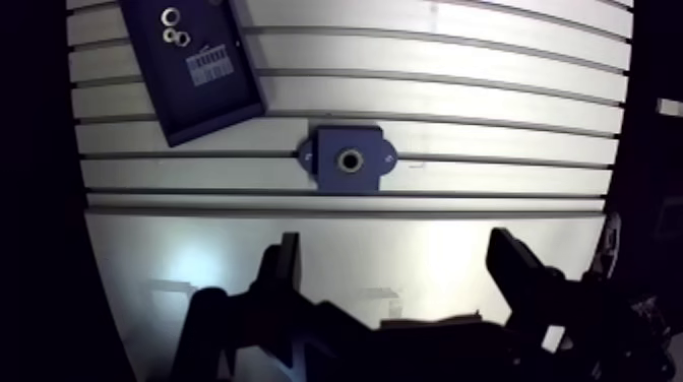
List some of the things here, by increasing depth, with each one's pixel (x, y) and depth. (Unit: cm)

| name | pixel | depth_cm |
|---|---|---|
| metal ring | [182, 39] | 40.6 |
| metal ring | [170, 35] | 40.7 |
| dark blue tray | [209, 84] | 43.1 |
| blue mounting block | [344, 160] | 45.6 |
| metal ring | [351, 161] | 45.7 |

